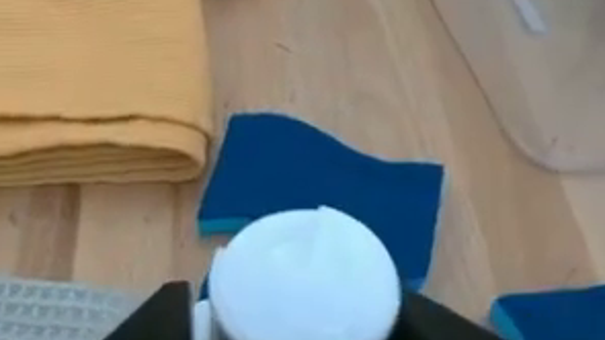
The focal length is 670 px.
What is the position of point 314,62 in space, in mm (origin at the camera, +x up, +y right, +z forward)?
(62, 6, 388)

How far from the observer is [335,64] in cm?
38.9

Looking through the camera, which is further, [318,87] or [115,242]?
[318,87]

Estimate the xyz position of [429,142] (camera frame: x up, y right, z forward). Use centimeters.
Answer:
(1.4, 6.6, 36.1)

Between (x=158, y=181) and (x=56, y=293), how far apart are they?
0.08 meters

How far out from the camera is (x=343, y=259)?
101 mm

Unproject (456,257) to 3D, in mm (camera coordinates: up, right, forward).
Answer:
(-41, 71, 320)

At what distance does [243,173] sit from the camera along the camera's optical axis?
311 mm

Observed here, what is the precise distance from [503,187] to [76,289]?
215mm

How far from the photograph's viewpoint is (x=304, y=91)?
37.3cm

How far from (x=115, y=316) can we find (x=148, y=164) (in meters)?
0.08

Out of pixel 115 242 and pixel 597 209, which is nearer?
pixel 115 242

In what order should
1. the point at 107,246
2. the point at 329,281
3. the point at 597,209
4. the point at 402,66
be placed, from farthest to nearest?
the point at 402,66, the point at 597,209, the point at 107,246, the point at 329,281

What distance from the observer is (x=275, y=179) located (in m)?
0.31

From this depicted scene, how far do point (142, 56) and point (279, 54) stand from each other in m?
0.09

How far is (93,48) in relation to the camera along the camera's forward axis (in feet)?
1.12

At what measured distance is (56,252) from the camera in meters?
0.30

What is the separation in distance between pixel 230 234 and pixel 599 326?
16.5 centimetres

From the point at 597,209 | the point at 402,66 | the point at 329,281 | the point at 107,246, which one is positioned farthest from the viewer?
the point at 402,66

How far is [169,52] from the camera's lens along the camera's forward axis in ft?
1.13

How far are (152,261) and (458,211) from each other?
5.93 inches

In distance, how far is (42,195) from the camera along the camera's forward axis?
0.31m
